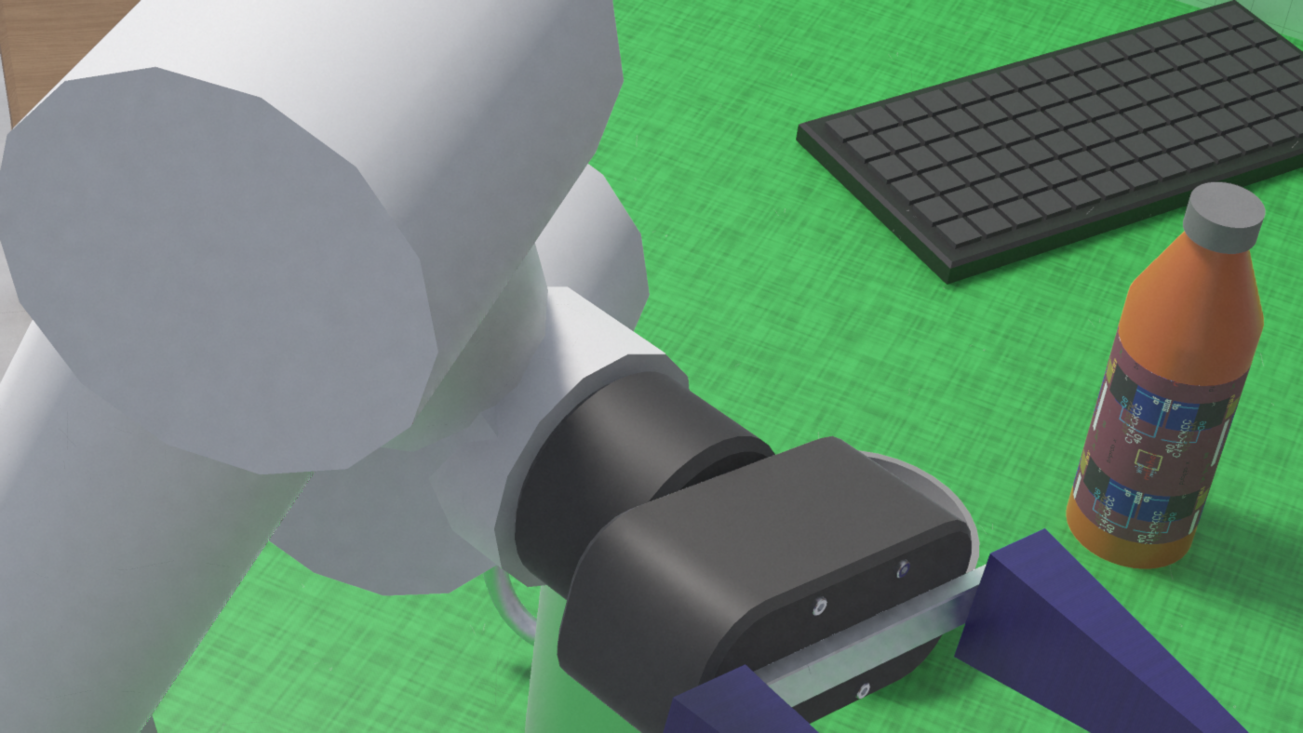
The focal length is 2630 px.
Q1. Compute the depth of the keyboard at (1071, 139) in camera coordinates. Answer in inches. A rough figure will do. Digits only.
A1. 53

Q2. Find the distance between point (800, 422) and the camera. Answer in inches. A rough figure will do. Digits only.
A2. 47

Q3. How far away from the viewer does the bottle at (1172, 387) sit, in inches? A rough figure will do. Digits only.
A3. 42

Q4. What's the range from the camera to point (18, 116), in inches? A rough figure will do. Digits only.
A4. 78

